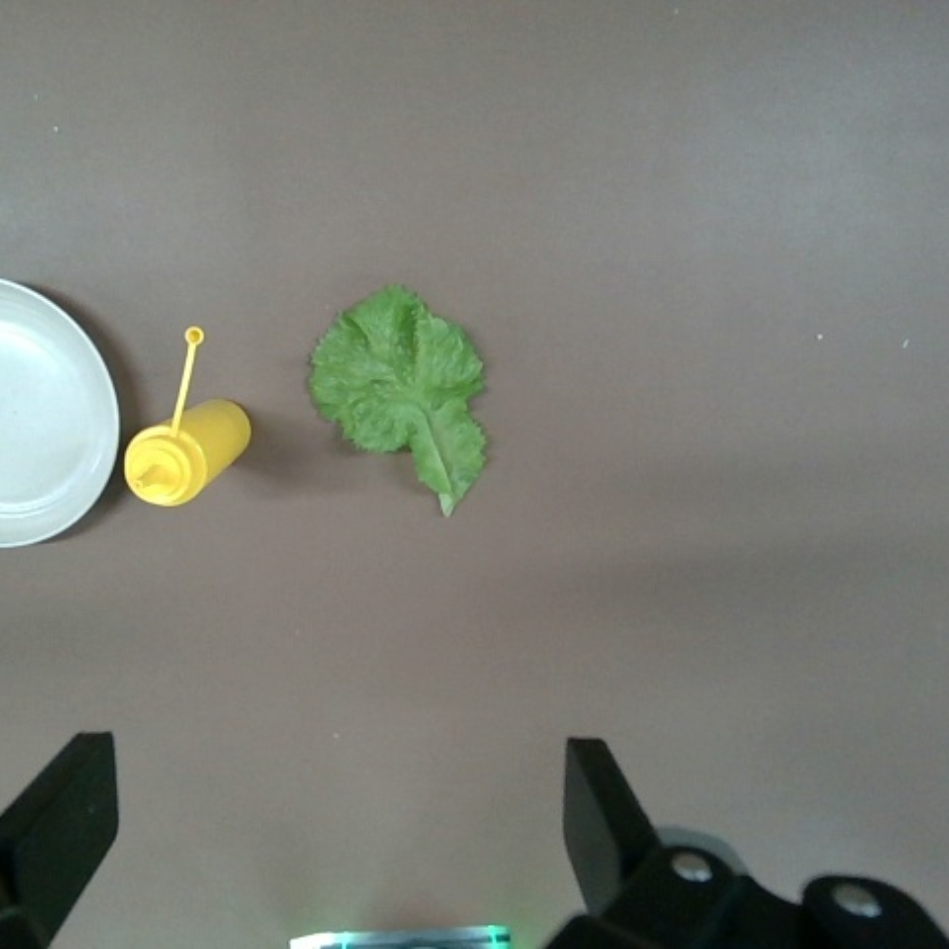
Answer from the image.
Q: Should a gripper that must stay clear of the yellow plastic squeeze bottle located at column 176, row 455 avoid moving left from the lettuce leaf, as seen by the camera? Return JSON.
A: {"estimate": "yes"}
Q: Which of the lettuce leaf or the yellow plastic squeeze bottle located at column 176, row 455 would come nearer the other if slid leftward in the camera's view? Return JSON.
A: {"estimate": "the lettuce leaf"}
